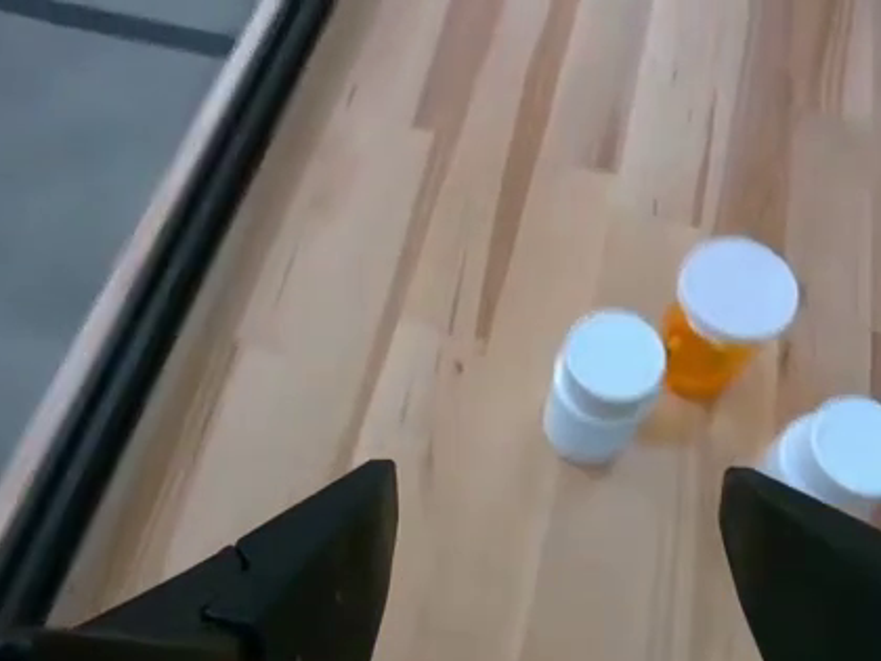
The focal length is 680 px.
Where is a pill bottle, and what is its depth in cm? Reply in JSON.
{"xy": [735, 311], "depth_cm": 25.3}
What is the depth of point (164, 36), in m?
1.48
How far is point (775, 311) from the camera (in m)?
0.25
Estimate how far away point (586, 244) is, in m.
0.34
